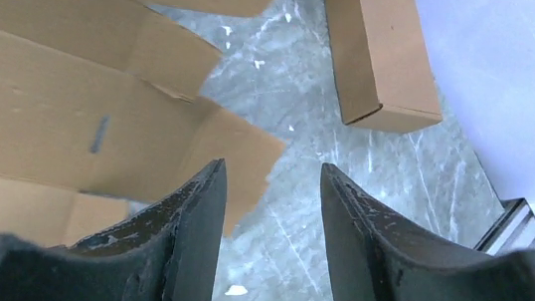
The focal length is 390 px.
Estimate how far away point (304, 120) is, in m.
0.372
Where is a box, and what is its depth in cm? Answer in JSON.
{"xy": [385, 87], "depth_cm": 36.9}
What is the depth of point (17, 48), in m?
0.176
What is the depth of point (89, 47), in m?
0.182
